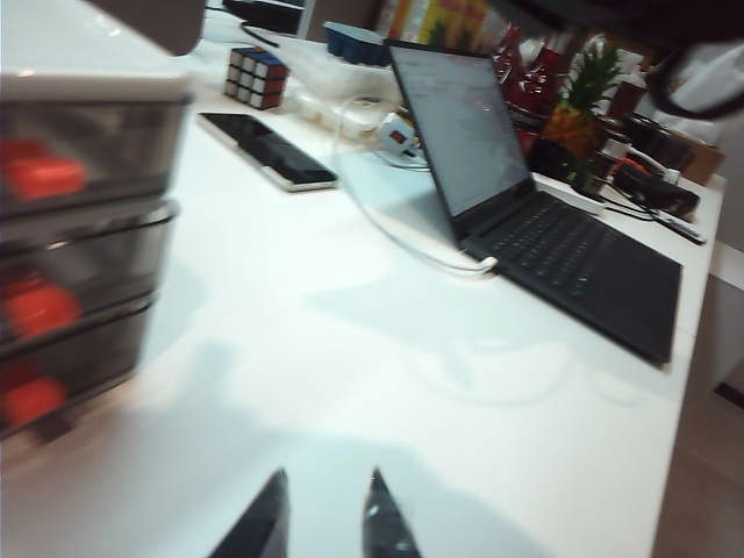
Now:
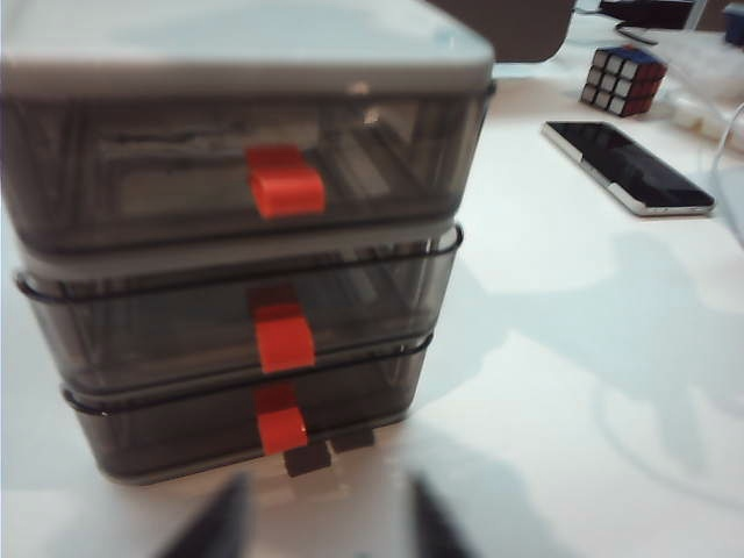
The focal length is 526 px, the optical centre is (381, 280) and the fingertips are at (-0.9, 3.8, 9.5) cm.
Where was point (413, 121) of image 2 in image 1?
[122, 120]
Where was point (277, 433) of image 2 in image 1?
[30, 405]
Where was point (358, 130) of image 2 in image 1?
[80, 127]
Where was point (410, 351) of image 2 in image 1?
[137, 311]
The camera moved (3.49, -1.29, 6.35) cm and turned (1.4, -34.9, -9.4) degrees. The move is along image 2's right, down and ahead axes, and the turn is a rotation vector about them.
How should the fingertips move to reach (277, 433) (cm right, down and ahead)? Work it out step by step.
Match in image 1: (30, 405)
Lens distortion: small
Without the rotation = (30, 405) rotated by (-1.4, 34.9, 9.4) degrees = (377, 371)
Parallax in x = 377 - 277 = 100 px
Pixels from centre = 377 - 381 = -4 px
Depth = (focal length * move right - pixels from centre * move ahead) / parallax = (526 * 3.49 - (-4) * 6.35) / 100 = (1835.74 - (-25.4)) / 100 = 1861.14 / 100 = 18.6 cm
Right of the camera = (x - centre x) * depth / focal length = (277 - 381) * 18.6 / 526 = -3.7 cm
Down from the camera = (y - centre y) * depth / focal length = (433 - 280) * 18.6 / 526 = 5.4 cm
Offset = (right, down, depth) - fingertips = (-3.7, 5.4, 18.6) - (-0.9, 3.8, 9.5) = (-2.8, 1.6, 9.1) cm
Between the fingers? no
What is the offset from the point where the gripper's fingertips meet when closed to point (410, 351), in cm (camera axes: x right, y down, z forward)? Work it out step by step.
Match in image 1: (137, 311)
Lens distortion: small
Without the rotation = (137, 311) rotated by (-1.4, 34.9, 9.4) degrees = (470, 310)
Parallax in x = 470 - 410 = 60 px
Pixels from centre = 470 - 381 = 89 px
Depth = (focal length * move right - pixels from centre * move ahead) / parallax = (526 * 3.49 - 89 * 6.35) / 60 = (1835.74 - 565.15) / 60 = 1270.59 / 60 = 21.2 cm
Right of the camera = (x - centre x) * depth / focal length = (410 - 381) * 21.2 / 526 = 1.2 cm
Down from the camera = (y - centre y) * depth / focal length = (351 - 280) * 21.2 / 526 = 2.9 cm
Offset = (right, down, depth) - fingertips = (1.2, 2.9, 21.2) - (-0.9, 3.8, 9.5) = (2.1, -0.9, 11.7) cm
Between the fingers? no
